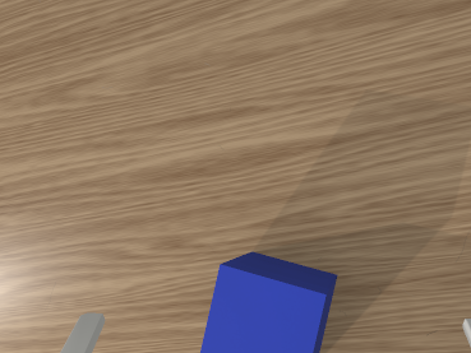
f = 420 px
fingertips to the cube along approach axis (cm)	1.2
TCP lateral offset to the cube (cm; count right as positive)	-0.5
